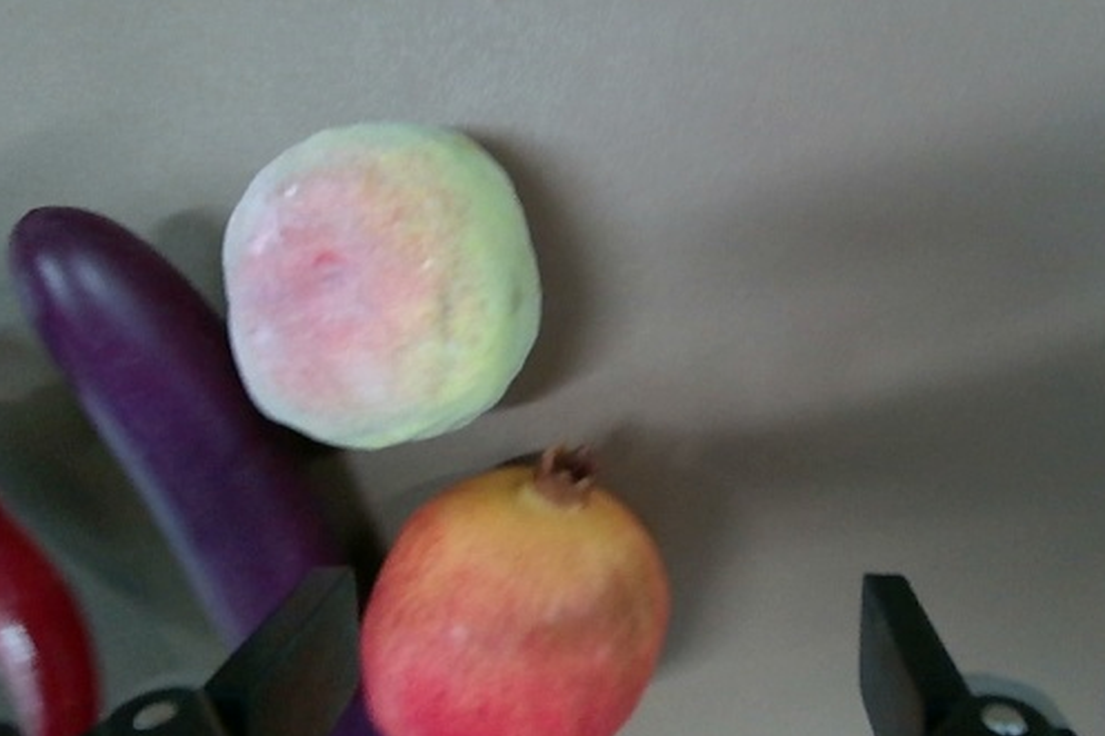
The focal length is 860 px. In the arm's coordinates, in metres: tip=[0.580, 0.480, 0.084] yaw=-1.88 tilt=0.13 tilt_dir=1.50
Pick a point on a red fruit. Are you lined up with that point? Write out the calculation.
Red fruit: at (516, 612)
Spot straight below the gripper: (669, 448)
Offset right in the picture ≈ -0.025 m
Offset up in the picture ≈ -0.015 m
Picture right, in the arm's axes = (cos(yaw), sin(yaw)) = (cos(-1.88), sin(-1.88)) = (-0.304, -0.953)
Picture up, in the arm's axes = (-sin(yaw), cos(yaw)) = (0.953, -0.304)
Move = offset right * picture right + offset up * picture up = -0.025 * (-0.304, -0.953) + (-0.015) * (0.953, -0.304) = (-0.007, 0.028) m
New position = tip + move = (0.580, 0.480) + (-0.007, 0.028) = (0.573, 0.508) m
Distance to move = sqrt((-0.007)^2 + 0.028^2) = 0.029 m
Lined up (within 0.02 m)? 0.029 >= 0.02, so no
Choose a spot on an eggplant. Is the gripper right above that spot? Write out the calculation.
Eggplant: at (136, 339)
Spot straight below the gripper: (669, 448)
Offset right in the picture ≈ -0.124 m
Offset up in the picture ≈ 0.040 m
Picture right, in the arm's axes = (cos(yaw), sin(yaw)) = (cos(-1.88), sin(-1.88)) = (-0.304, -0.953)
Picture up, in the arm's axes = (-sin(yaw), cos(yaw)) = (0.953, -0.304)
Move = offset right * picture right + offset up * picture up = -0.124 * (-0.304, -0.953) + 0.040 * (0.953, -0.304) = (0.076, 0.106) m
New position = tip + move = (0.580, 0.480) + (0.076, 0.106) = (0.656, 0.586) m
Distance to move = sqrt(0.076^2 + 0.106^2) = 0.130 m
Lined up (within 0.02 m)? 0.130 >= 0.02, so no
